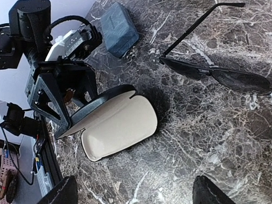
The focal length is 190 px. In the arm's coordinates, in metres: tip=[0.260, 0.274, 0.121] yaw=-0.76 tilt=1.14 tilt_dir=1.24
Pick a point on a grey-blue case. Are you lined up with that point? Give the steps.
Grey-blue case: pixel (119, 29)
Where the gripper would land, going straight down: (209, 183)
Error right in the image ≈ -0.113 m
Error up in the image ≈ 0.284 m
Image right, in the arm's axes = (cos(yaw), sin(yaw)) = (cos(-0.76), sin(-0.76)) = (0.725, -0.689)
Image up, in the arm's axes = (-sin(yaw), cos(yaw)) = (0.689, 0.725)
Move = error right · image right + error up · image up = -0.113 · (0.725, -0.689) + 0.284 · (0.689, 0.725) = (0.114, 0.284) m
New position = tip + move = (0.260, 0.274) + (0.114, 0.284) = (0.374, 0.558) m
Distance to move = √(0.114² + 0.284²) = 0.306 m
Lined up (within 0.02 m)? 0.306 ≥ 0.02, so no
